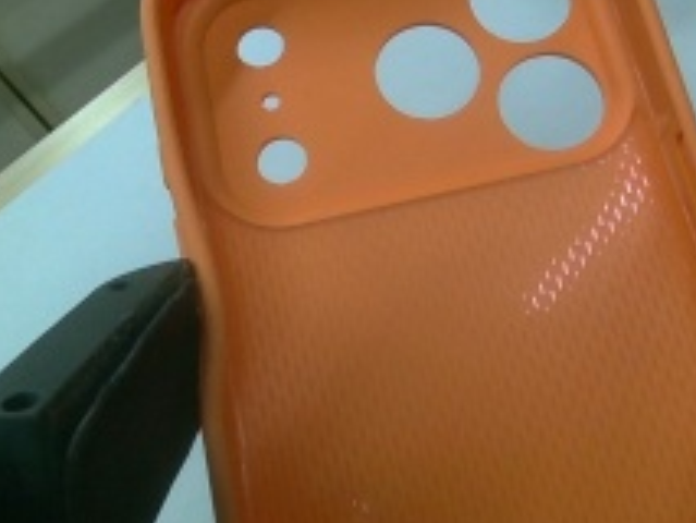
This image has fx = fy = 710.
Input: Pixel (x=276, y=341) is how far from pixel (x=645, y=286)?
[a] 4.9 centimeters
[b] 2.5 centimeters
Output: a
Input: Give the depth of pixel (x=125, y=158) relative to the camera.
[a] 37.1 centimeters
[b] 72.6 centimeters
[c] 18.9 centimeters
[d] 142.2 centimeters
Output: a
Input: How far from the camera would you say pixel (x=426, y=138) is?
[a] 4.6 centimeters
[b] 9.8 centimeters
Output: b
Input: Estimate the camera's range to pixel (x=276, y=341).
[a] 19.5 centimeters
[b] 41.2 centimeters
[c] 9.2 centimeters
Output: c
